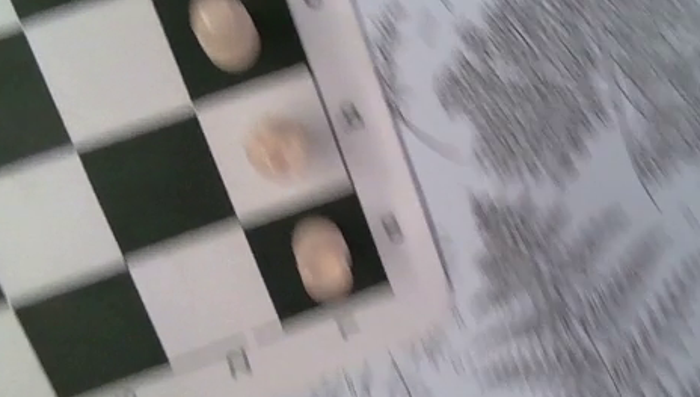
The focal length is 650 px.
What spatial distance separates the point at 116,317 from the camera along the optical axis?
0.668 feet

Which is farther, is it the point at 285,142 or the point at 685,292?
the point at 685,292

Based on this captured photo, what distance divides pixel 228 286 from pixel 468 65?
0.10 meters

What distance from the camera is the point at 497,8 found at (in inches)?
8.07

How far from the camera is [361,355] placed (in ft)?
0.70

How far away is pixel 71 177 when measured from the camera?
0.649 feet

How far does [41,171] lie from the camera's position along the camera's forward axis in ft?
0.65

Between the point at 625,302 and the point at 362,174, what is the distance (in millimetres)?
103

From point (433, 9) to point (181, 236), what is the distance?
10.5cm

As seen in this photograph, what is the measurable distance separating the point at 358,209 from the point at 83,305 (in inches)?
3.55

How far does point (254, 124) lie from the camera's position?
20.1 cm

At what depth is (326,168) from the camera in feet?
0.67

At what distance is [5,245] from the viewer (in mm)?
198

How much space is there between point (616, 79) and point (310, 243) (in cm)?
11.4

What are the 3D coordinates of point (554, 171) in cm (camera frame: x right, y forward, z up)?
(6.8, 21.2, 0.9)

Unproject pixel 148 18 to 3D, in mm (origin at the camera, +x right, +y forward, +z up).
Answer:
(-59, 195, 52)

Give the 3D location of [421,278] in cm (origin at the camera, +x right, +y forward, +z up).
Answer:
(2.4, 21.1, -2.6)

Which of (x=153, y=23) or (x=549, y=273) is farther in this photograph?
(x=549, y=273)

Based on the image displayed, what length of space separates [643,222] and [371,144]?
98mm

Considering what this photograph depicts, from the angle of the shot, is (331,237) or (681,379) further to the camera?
(681,379)

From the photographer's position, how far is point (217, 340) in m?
0.21
